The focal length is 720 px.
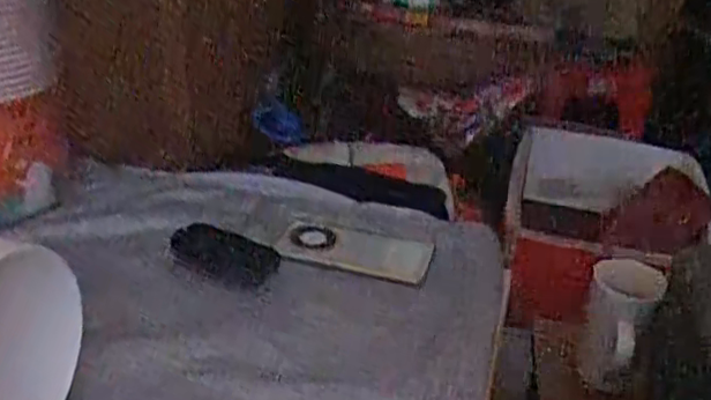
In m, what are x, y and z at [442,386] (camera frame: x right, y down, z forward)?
(0.069, 0.147, 0.568)

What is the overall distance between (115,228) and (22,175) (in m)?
0.106

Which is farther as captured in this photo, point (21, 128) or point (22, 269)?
point (21, 128)

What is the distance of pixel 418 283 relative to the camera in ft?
2.366

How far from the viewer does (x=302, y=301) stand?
69.6 cm

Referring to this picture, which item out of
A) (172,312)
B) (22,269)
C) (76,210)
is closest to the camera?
(22,269)

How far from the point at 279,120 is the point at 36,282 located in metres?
0.376

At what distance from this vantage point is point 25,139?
2.385ft

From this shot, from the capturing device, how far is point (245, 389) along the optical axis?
563 mm

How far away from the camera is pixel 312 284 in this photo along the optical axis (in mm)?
707

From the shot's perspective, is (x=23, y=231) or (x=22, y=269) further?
(x=23, y=231)

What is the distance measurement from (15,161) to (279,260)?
0.931 ft

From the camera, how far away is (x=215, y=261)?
0.708 m

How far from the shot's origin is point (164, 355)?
22.78 inches

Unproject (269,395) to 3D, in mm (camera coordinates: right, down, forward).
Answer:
(-67, 152, 559)

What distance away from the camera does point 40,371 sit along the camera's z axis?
1.664 feet

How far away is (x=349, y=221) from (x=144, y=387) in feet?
1.089

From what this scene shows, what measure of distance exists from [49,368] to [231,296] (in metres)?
0.206

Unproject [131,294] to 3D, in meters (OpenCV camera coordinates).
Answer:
(-0.212, 0.089, 0.681)

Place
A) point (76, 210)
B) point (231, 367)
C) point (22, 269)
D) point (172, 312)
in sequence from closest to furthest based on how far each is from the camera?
point (22, 269), point (231, 367), point (172, 312), point (76, 210)

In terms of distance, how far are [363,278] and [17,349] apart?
1.064 feet

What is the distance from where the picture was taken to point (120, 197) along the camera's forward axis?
0.760 metres

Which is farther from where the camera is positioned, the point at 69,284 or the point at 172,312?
the point at 172,312
